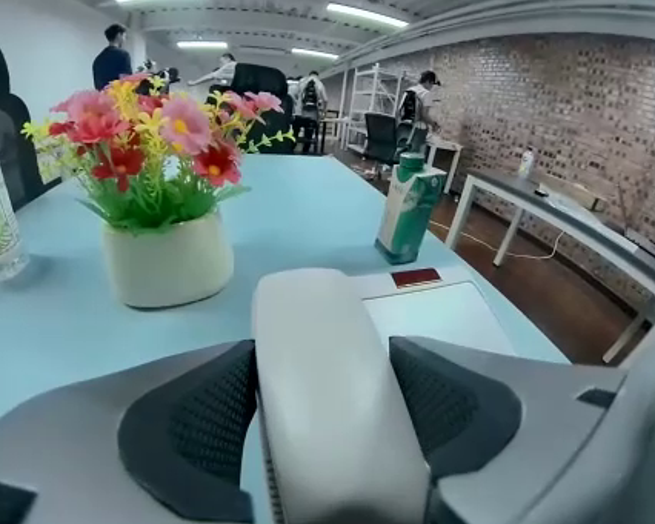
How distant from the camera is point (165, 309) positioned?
0.615 feet

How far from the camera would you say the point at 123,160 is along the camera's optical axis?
0.324 ft

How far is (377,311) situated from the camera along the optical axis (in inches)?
5.36

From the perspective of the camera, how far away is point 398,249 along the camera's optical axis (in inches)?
11.05

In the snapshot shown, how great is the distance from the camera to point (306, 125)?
3.637m

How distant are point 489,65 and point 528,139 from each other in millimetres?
1234

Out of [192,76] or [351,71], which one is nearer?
[192,76]

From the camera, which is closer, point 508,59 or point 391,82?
point 508,59

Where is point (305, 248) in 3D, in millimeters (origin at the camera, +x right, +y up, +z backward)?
(-29, 18, -297)

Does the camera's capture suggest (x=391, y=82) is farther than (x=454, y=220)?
Yes

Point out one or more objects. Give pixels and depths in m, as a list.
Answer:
- white telephone handset (329, 418): 0.079 m

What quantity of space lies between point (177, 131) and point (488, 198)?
347.1cm

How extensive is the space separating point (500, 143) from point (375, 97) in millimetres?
2949

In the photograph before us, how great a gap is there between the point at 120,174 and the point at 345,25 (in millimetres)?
6021

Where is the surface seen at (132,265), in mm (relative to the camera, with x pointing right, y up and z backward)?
(-160, -8, -161)

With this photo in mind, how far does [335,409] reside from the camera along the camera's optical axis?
8.1 cm

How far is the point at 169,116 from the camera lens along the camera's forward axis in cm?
9.8

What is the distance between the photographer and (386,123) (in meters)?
2.479
